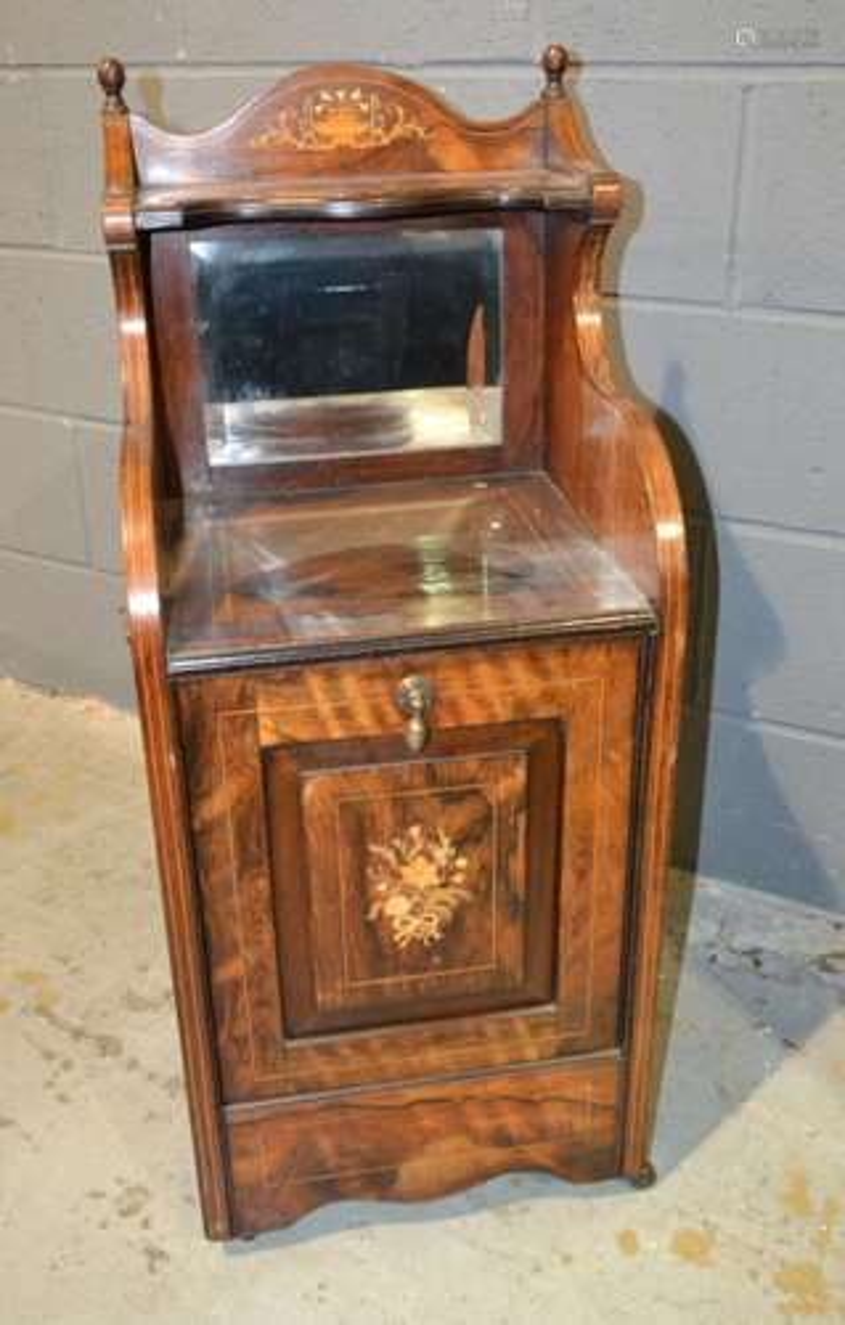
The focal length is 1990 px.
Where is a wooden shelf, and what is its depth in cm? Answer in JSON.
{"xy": [390, 576], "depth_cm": 151.0}
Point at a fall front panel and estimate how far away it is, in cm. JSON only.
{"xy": [411, 865], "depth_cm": 150.4}
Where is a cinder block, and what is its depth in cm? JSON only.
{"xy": [668, 181], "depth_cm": 181.1}
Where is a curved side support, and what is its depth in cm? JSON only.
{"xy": [154, 658], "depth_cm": 139.0}
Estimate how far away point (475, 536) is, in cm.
158.3
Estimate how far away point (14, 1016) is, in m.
1.89
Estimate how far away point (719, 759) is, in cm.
201.1
